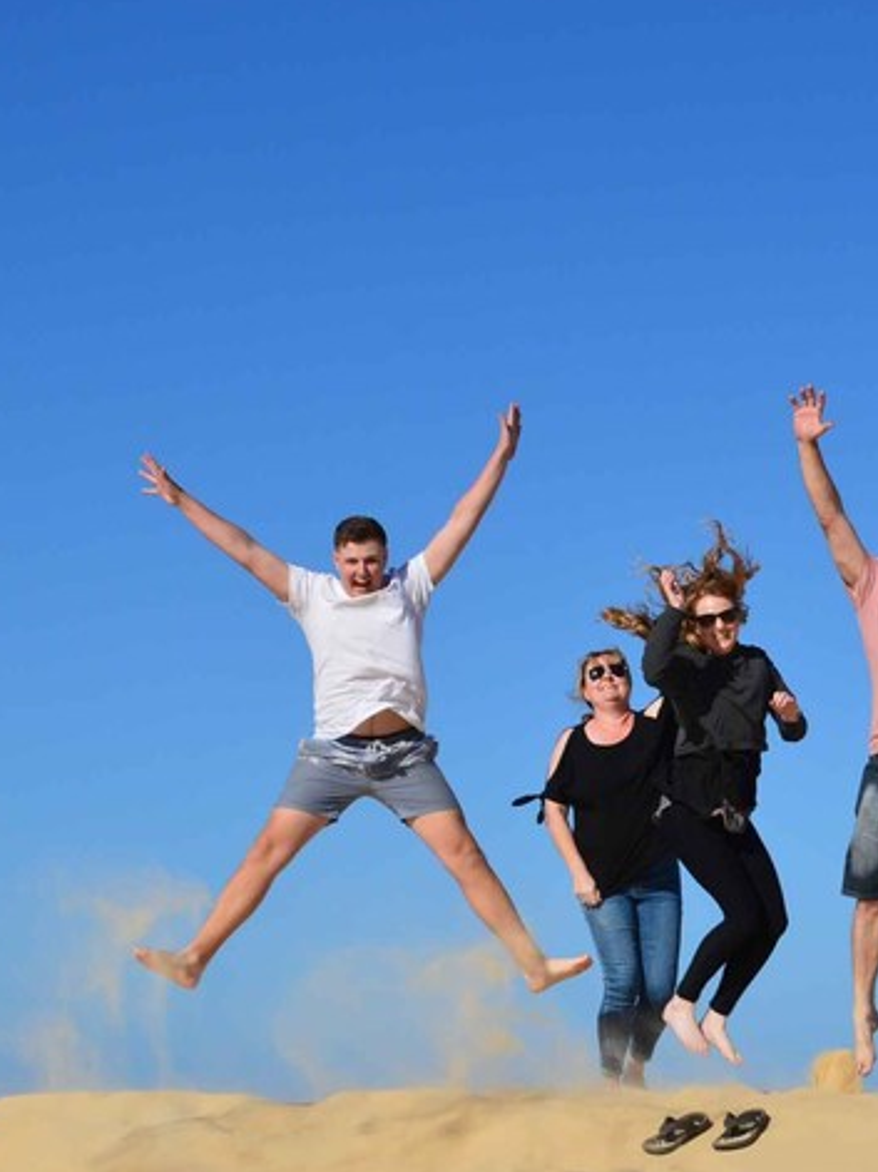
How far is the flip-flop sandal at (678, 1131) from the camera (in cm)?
906.2
